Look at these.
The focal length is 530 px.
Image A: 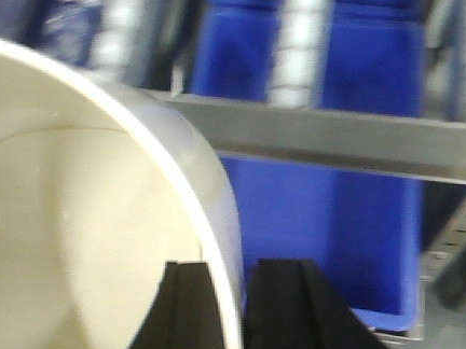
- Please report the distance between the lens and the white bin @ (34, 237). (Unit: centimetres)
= 17.5
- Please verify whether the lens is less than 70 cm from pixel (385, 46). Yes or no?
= No.
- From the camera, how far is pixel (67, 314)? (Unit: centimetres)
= 17.5
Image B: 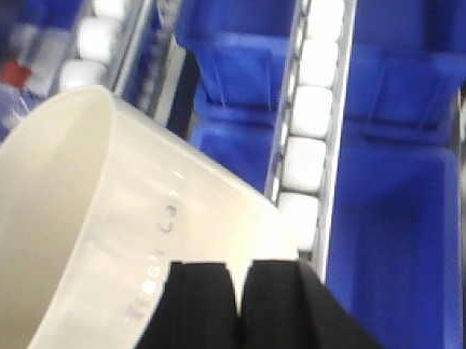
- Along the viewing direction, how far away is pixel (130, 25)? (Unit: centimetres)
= 36.3
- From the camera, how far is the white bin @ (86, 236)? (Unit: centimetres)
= 16.8
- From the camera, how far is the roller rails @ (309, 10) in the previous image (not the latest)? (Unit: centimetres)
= 46.6
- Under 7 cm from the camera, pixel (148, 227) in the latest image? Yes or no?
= No.
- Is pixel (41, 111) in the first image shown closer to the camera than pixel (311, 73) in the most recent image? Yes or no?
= Yes.
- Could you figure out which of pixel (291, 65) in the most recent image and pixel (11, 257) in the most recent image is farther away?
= pixel (291, 65) in the most recent image
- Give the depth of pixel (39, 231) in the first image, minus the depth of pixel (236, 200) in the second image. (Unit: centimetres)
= -4.2
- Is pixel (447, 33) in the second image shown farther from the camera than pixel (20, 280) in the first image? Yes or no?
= Yes.
